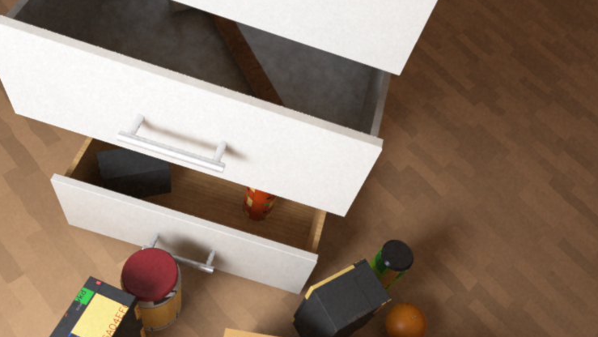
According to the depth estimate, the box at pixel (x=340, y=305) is 726 mm from the camera.
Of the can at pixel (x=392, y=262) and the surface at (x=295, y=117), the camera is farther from the can at pixel (x=392, y=262).
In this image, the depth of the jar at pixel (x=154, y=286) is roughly 711 mm.
